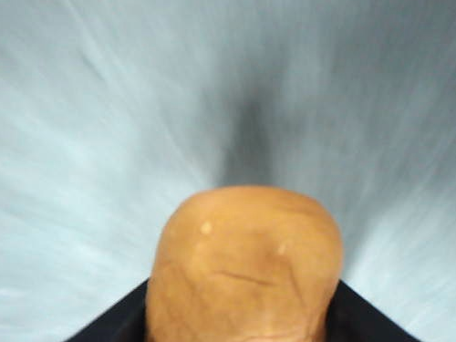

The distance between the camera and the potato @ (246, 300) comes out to 0.084 m.
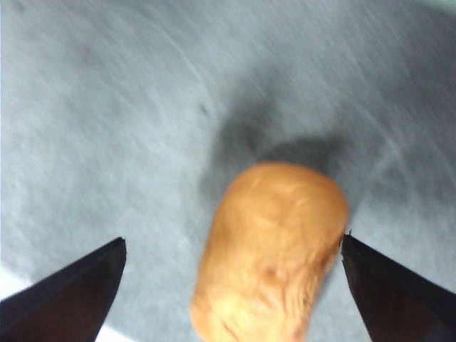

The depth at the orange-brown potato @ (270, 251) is 0.109 m.
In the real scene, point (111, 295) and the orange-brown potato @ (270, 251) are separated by 0.056 m, point to point.
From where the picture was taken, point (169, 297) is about 0.175 m away.
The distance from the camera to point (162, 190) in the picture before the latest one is 0.154 m.
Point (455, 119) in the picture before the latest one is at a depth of 0.136 m.
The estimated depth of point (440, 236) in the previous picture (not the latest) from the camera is 0.149 m.
